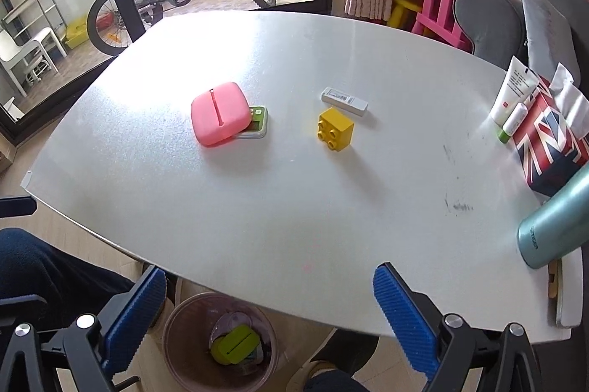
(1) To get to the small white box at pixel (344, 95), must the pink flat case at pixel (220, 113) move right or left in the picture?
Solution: right
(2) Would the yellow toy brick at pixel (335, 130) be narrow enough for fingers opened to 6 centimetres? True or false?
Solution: true
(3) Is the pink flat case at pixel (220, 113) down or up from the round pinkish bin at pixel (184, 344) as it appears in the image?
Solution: up
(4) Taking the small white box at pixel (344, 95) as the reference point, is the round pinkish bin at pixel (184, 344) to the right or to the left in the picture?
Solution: left
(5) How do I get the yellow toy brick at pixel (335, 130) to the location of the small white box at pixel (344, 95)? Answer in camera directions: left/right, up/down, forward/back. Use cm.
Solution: right 2.7 centimetres, up 5.9 centimetres, forward 5.0 centimetres
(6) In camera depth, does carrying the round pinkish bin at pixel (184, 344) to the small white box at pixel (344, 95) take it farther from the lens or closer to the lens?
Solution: closer
